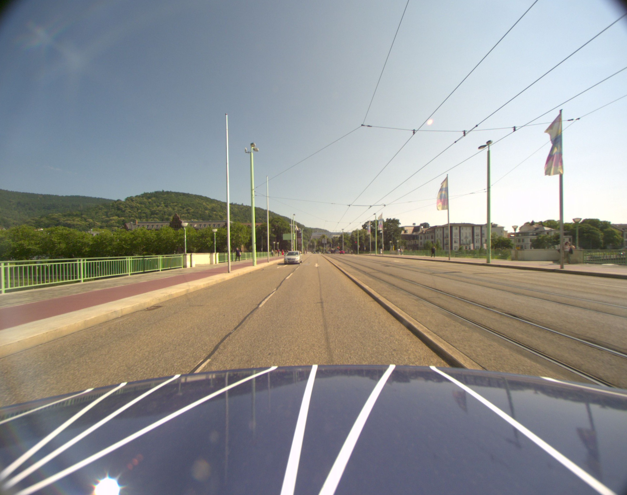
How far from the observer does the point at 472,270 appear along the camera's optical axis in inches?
644

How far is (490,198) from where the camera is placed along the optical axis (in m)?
20.1

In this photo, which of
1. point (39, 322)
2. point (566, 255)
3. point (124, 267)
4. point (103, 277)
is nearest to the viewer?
point (39, 322)

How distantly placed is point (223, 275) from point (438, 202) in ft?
79.4

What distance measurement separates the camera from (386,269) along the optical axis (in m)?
16.8

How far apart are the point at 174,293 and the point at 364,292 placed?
22.6 feet

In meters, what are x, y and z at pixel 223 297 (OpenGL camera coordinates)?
(-3.35, -1.84, -8.43)

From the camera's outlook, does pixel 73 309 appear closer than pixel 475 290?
Yes

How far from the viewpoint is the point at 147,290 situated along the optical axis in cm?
889

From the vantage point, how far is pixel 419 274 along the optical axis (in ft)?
43.7

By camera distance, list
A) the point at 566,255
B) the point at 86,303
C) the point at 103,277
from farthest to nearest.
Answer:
1. the point at 566,255
2. the point at 103,277
3. the point at 86,303

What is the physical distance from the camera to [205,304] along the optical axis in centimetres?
741

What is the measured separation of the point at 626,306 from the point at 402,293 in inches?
214

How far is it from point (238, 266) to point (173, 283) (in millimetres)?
10475

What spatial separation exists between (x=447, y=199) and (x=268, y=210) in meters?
20.6

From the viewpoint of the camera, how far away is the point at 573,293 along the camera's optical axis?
8.05m

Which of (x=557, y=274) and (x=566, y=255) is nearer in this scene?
(x=557, y=274)

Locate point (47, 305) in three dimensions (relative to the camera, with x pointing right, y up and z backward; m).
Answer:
(-7.61, -1.66, -6.56)

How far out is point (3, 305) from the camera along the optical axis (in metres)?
6.57

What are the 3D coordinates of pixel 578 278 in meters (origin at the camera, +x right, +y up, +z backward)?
(14.37, -1.67, -12.28)

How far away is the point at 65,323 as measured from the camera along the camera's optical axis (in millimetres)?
5006

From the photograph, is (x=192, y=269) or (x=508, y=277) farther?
(x=192, y=269)

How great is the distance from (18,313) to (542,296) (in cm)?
1464
